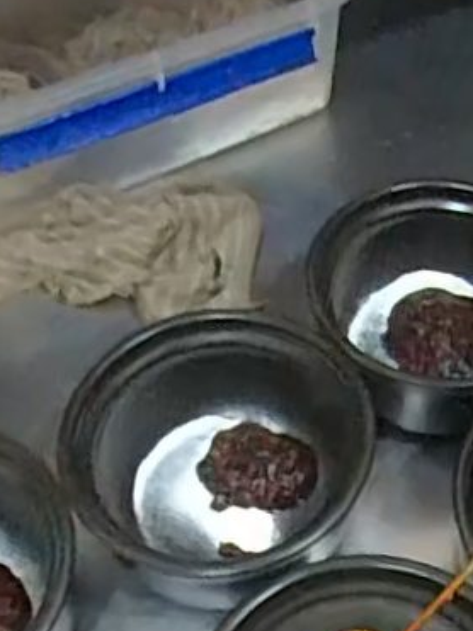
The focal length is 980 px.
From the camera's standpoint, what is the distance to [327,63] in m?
0.809

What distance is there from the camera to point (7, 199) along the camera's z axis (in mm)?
784

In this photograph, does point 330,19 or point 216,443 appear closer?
point 216,443

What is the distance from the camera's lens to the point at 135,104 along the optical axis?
0.724m

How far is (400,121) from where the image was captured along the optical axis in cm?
88.9

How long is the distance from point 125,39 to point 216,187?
0.219 metres

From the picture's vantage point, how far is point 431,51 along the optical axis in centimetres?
90.3

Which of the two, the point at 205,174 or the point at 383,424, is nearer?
the point at 383,424

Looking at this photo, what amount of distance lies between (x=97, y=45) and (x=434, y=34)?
0.309 metres

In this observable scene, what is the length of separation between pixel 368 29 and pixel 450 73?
0.097m

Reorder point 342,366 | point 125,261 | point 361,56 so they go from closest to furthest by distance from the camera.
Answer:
point 342,366
point 125,261
point 361,56

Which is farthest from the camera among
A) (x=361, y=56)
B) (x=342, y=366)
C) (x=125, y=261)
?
(x=361, y=56)

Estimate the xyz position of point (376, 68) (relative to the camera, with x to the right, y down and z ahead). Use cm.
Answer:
(12.5, -21.8, 86.7)

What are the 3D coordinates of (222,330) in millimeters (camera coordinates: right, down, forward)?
(-8, 9, 599)

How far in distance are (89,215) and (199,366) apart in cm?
20.6

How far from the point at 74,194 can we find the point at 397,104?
311mm

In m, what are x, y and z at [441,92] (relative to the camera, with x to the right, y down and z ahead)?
(0.189, -0.206, 0.897)

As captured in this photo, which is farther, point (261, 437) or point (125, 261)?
point (125, 261)

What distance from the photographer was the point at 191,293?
0.709 m

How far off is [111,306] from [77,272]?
0.121ft

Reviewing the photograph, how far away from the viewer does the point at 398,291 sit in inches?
27.65

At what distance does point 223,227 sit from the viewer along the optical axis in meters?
0.763

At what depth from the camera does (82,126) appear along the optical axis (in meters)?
0.721
